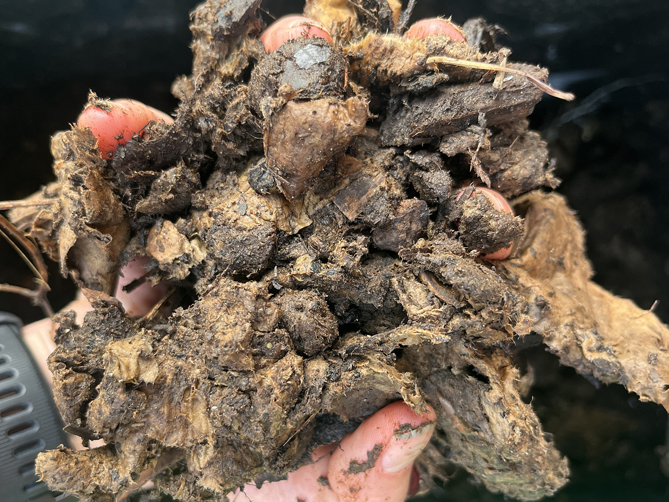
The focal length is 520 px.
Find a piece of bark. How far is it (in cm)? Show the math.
Position in the image: (459, 109)
Edge pixels: (380, 130), (546, 77)
Size in pixels = √((546 − 380)² + (130 − 77)²) = 174 px
Actual size ≈ 3.8 cm
Depth = focal length × actual size / size in pixels = 520 × 3.8 / 174 = 11.4 cm
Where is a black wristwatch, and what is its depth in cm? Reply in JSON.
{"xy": [0, 414], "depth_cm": 13.3}
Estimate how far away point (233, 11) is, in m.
0.12
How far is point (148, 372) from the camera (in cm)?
10.6
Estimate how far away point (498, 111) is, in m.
0.11
